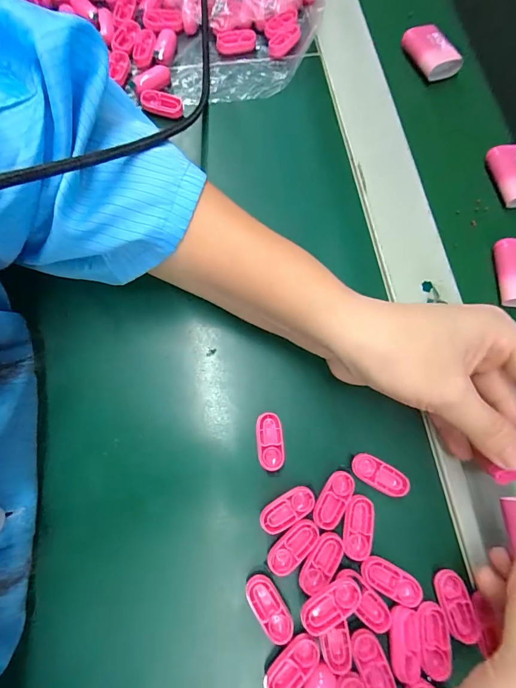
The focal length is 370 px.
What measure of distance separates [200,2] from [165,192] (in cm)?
23.7

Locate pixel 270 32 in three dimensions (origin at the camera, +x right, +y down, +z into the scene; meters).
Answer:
(0.010, -0.267, 0.314)

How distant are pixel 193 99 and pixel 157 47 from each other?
49mm

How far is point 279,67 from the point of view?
317 millimetres

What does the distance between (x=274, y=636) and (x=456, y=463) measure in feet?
0.491

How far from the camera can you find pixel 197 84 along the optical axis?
309 mm

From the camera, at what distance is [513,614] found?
0.155 m

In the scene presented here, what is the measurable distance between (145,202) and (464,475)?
25.2 centimetres

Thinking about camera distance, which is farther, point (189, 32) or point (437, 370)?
point (189, 32)

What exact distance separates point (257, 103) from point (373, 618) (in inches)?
14.62

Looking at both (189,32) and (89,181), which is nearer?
(89,181)

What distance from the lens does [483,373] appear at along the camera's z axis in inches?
7.63

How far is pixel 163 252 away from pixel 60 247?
0.176 feet

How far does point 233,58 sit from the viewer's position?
12.34 inches

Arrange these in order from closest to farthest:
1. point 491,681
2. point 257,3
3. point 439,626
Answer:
point 491,681 < point 439,626 < point 257,3

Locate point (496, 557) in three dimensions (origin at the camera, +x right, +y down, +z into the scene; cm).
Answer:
(12.2, 10.9, 18.7)

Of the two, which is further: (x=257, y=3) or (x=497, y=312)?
(x=257, y=3)

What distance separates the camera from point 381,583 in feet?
0.673

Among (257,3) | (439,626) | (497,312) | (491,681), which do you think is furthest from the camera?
(257,3)

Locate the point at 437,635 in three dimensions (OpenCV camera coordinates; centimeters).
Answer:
(9.7, 15.8, 20.0)

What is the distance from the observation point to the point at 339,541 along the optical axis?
210 mm

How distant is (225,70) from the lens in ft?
1.022

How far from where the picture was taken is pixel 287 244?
0.201 m
